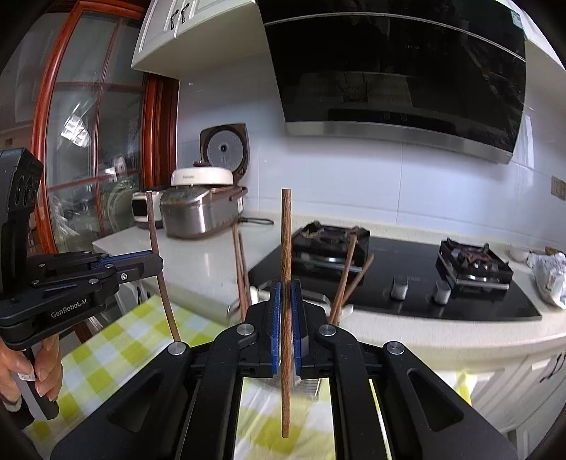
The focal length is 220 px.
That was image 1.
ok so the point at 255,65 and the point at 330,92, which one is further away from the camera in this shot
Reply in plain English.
Between the point at 255,65 and the point at 330,92, the one lying at greater depth is the point at 255,65.
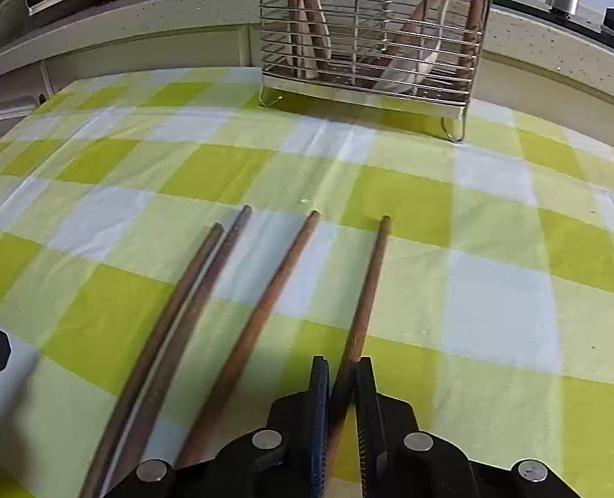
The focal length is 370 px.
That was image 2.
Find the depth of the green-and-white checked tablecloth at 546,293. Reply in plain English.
The scene depth at the green-and-white checked tablecloth at 546,293 is 15.1 centimetres.
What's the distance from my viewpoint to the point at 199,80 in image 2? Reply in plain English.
The point at 199,80 in image 2 sits 34.1 centimetres from the camera.
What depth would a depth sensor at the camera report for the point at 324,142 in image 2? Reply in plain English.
The point at 324,142 in image 2 appears at a camera distance of 24.1 centimetres.
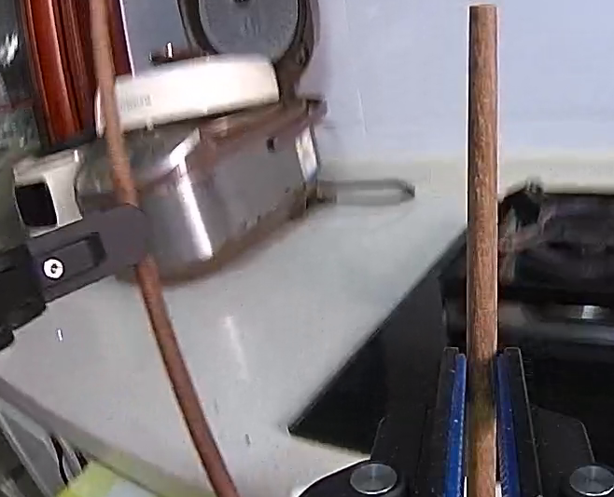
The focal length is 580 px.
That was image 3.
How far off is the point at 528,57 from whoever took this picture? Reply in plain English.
The z-distance from the camera to the point at 528,57 is 68.7 centimetres.
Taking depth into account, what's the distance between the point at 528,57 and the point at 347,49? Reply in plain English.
The distance from the point at 528,57 to the point at 347,49 is 28.4 centimetres.
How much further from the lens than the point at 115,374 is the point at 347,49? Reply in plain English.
The depth of the point at 347,49 exceeds that of the point at 115,374 by 29.8 centimetres.
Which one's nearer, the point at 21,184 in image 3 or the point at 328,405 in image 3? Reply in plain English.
Between the point at 21,184 in image 3 and the point at 328,405 in image 3, the one more in the foreground is the point at 328,405 in image 3.
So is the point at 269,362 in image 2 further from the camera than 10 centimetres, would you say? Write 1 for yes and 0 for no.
1
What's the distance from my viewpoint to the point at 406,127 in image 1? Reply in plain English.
Relative to the camera, the point at 406,127 in image 1 sits at a depth of 58.1 centimetres.
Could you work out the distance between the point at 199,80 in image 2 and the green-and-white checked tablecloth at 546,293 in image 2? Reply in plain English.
The point at 199,80 in image 2 and the green-and-white checked tablecloth at 546,293 in image 2 are 35.5 centimetres apart.
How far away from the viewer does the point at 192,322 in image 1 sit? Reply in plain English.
The distance from the camera to the point at 192,322 in image 1 is 46.4 centimetres.
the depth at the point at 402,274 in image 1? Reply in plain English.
The distance from the camera to the point at 402,274 in image 1 is 48.9 centimetres.
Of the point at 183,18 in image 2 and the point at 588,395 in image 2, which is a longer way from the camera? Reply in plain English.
Of the pair the point at 183,18 in image 2 and the point at 588,395 in image 2, the one farther out is the point at 183,18 in image 2.
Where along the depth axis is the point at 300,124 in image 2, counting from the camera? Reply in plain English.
Along the camera's viewing axis, the point at 300,124 in image 2 is 26.0 centimetres out.
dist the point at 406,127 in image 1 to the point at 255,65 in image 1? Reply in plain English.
The real-world distance between the point at 406,127 in image 1 and the point at 255,65 in image 1 is approximately 71.9 centimetres.
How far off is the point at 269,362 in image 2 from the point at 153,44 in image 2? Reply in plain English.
Going straight from the point at 153,44 in image 2 to the point at 269,362 in image 2 covers 40.4 centimetres.
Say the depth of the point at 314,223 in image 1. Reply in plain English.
The scene depth at the point at 314,223 in image 1 is 69.0 centimetres.
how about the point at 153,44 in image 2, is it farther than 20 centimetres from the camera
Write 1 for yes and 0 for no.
1
